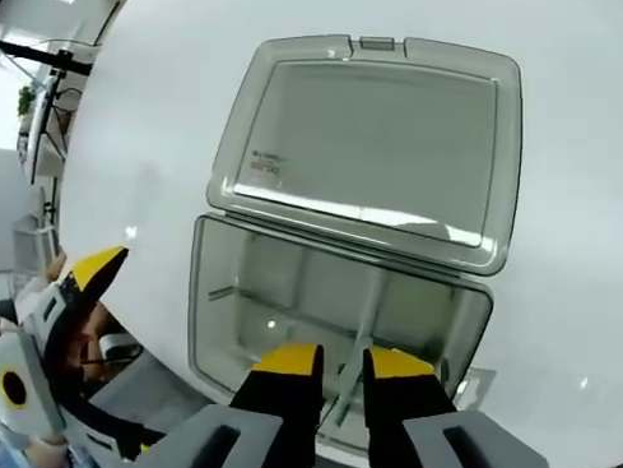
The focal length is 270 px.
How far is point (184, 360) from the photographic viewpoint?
0.237 metres

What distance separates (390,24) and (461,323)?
20.5cm

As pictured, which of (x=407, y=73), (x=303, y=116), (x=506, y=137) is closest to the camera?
(x=506, y=137)

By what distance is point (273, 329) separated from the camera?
0.186m

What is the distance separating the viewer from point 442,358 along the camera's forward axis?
0.138 meters

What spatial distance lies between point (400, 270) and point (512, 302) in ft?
0.281

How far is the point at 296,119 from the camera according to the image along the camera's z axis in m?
0.145

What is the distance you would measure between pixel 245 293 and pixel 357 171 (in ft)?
0.401

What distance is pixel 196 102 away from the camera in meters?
0.215

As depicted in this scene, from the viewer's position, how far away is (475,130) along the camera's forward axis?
0.107 meters

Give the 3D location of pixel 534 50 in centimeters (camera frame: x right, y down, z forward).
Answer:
(14.6, -12.6, 10.2)

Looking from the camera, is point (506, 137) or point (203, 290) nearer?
point (506, 137)

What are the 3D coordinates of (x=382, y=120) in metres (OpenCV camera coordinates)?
(0.036, -0.059, 0.127)

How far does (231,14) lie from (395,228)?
27.0 centimetres

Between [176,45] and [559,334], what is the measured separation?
456 millimetres

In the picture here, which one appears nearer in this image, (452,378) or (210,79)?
(452,378)

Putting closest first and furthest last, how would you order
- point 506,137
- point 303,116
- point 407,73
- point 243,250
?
1. point 506,137
2. point 407,73
3. point 303,116
4. point 243,250

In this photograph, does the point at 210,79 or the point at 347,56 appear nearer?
the point at 347,56

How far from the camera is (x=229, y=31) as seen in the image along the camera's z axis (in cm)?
20.2

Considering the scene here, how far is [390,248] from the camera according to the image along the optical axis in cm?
11.6

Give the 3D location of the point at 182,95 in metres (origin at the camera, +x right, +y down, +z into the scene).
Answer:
(-0.134, -0.137, 0.225)

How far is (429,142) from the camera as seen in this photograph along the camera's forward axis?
11.8cm

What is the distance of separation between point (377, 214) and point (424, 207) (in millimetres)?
23
